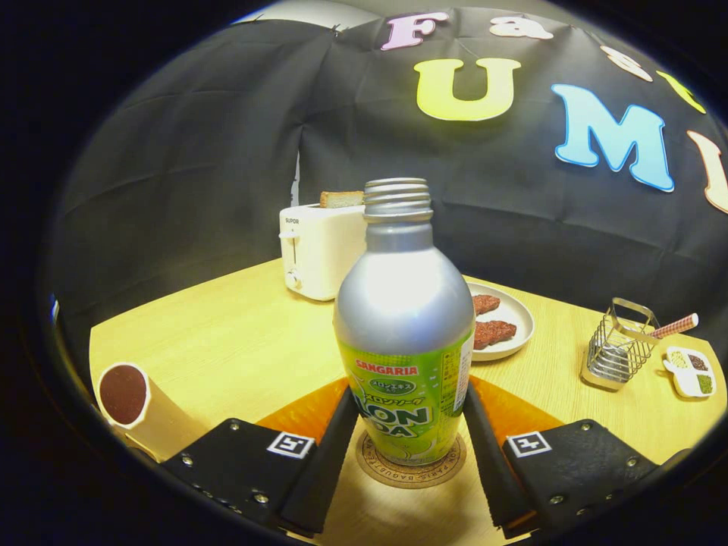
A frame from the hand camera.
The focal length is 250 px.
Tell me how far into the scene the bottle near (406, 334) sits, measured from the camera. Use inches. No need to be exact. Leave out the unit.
3
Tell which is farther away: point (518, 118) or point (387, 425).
point (518, 118)
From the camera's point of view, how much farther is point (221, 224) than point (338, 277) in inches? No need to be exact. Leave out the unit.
15
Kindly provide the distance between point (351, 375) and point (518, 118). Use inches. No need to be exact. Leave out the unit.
27
